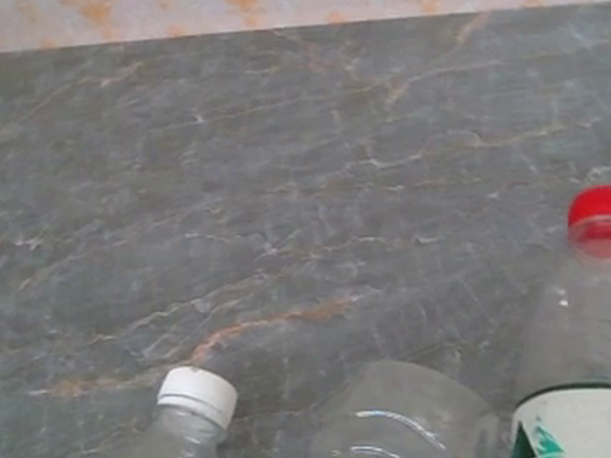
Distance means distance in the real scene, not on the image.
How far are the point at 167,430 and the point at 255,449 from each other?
0.051 m

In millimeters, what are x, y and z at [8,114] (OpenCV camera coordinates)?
(-240, -92, 586)

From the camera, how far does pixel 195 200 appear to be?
44.9 centimetres

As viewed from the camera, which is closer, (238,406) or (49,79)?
(238,406)

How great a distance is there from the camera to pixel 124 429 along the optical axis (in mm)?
354

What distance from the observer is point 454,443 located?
0.799ft

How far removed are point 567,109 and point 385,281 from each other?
0.485 feet

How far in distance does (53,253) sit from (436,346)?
0.828ft

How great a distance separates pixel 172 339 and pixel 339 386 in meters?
0.098

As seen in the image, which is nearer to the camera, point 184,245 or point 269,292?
point 269,292

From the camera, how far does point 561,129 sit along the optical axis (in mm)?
398

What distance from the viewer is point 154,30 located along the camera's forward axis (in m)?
0.605

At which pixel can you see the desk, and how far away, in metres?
[262, 186], 0.439 metres

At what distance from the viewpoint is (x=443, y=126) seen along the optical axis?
16.86 inches

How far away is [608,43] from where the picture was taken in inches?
17.08

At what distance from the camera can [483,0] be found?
1.622 feet

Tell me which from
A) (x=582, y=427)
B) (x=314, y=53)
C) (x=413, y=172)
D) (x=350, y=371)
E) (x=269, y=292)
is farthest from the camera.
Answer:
(x=314, y=53)

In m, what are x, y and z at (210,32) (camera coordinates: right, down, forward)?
(-0.076, -0.157, 0.581)
